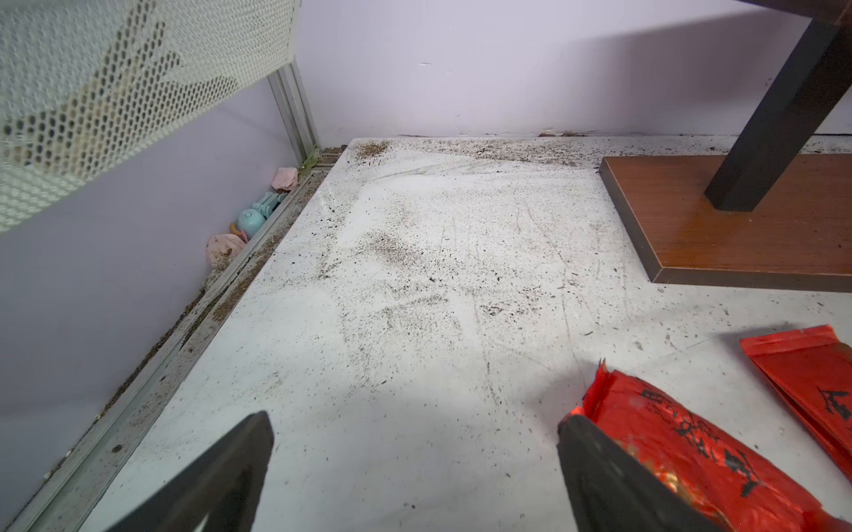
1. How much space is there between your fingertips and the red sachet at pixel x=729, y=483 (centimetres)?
roughly 13.8 centimetres
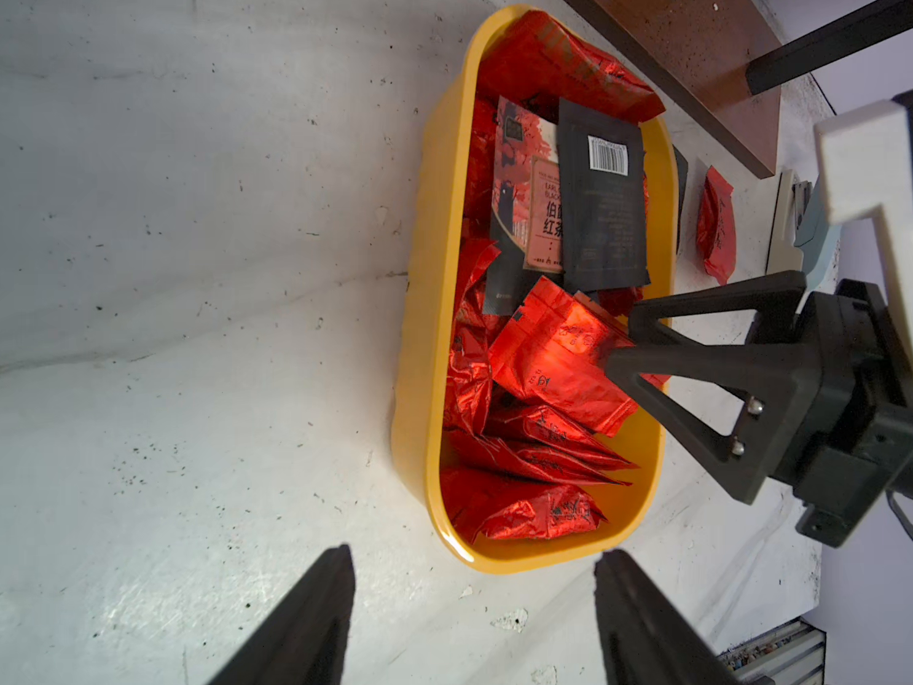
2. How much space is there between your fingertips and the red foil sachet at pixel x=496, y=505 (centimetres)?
roughly 9.6 centimetres
